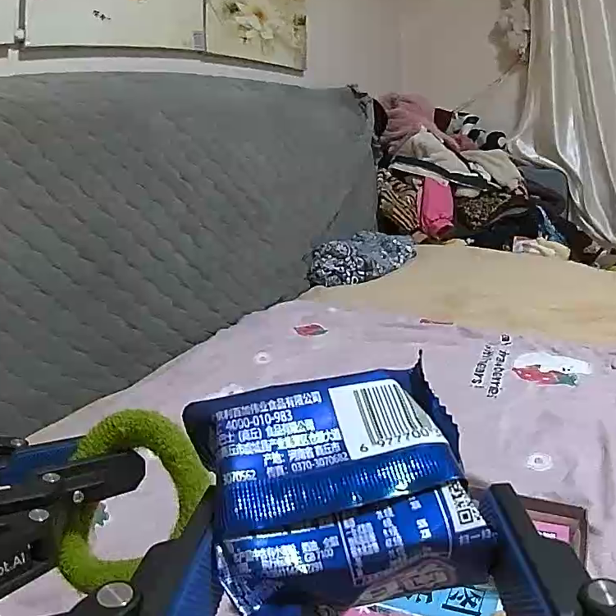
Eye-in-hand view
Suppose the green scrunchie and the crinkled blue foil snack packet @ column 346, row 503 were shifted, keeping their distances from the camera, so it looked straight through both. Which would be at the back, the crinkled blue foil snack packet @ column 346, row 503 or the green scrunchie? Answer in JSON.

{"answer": "the green scrunchie"}

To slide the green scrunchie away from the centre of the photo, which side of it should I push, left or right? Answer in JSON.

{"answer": "right"}

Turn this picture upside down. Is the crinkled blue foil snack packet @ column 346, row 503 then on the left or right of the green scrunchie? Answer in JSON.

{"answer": "left"}

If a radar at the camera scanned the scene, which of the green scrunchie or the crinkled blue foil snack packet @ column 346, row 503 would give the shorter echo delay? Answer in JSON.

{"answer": "the crinkled blue foil snack packet"}

